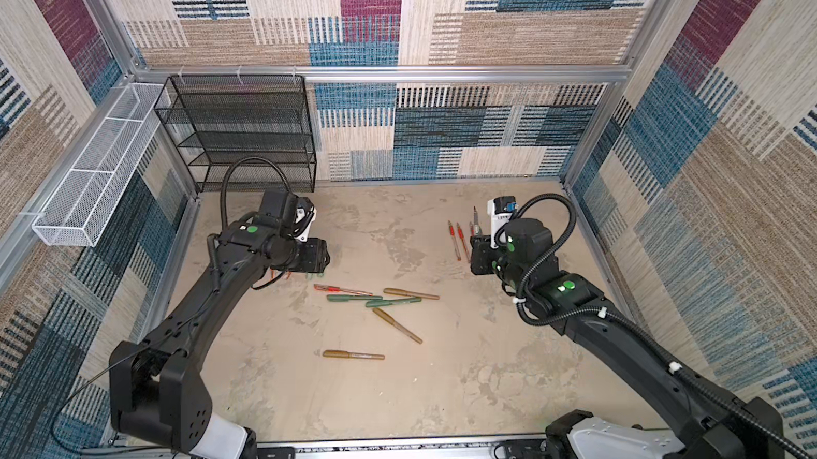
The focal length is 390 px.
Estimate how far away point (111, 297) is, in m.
0.875
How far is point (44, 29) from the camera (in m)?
0.704
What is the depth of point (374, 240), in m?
1.087
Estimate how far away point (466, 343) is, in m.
0.900
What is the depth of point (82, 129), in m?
0.792
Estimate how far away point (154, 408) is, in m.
0.445
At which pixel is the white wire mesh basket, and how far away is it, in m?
(72, 214), 0.710 m
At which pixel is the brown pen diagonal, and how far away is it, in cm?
(393, 322), 92.8 cm
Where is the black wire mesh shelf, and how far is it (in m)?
(233, 132), 1.117 m
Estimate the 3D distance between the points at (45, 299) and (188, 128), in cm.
56.0
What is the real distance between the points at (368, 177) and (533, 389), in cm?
73.7
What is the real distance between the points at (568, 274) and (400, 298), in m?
0.448
